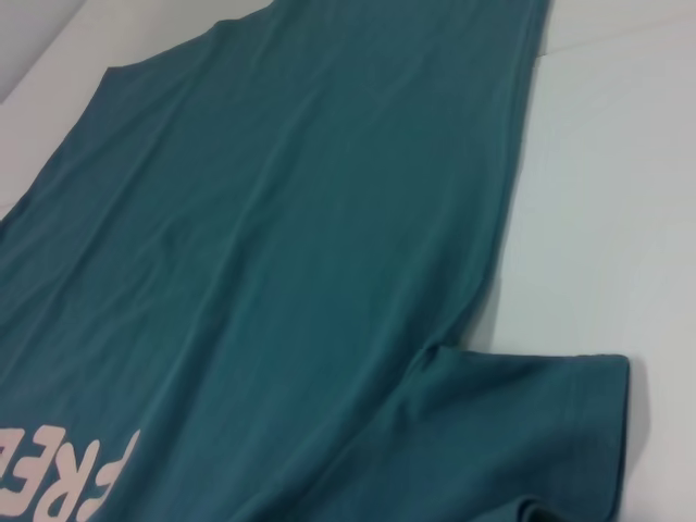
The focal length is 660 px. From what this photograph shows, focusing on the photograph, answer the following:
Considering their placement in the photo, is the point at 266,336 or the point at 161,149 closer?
the point at 266,336

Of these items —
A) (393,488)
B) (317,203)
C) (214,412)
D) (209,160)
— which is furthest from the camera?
(209,160)

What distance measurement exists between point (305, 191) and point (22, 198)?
402 millimetres

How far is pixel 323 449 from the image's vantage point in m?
0.292

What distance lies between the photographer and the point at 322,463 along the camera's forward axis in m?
0.287

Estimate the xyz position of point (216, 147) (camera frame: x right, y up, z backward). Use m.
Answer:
(-0.111, 0.095, -0.534)

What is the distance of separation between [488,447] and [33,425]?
0.306 metres

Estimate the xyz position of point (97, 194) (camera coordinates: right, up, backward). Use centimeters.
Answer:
(-22.9, 6.3, -59.2)

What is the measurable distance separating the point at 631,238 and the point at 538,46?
0.171 m

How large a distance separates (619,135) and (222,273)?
24.1cm

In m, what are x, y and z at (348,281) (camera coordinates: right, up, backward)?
(-0.003, -0.009, -0.354)

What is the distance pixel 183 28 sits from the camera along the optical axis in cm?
78.2

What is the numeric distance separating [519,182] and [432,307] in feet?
0.276

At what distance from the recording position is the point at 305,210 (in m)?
0.415

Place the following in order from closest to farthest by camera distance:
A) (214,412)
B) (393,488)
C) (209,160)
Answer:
1. (393,488)
2. (214,412)
3. (209,160)

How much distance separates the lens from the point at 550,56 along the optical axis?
396mm

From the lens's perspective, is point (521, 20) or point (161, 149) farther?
point (161, 149)

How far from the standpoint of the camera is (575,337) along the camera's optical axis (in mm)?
272

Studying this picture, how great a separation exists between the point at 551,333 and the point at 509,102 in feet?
0.530

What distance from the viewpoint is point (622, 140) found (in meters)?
0.325

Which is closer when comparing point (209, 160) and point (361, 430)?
point (361, 430)

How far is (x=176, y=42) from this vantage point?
761 mm

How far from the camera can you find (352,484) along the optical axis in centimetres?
27.8
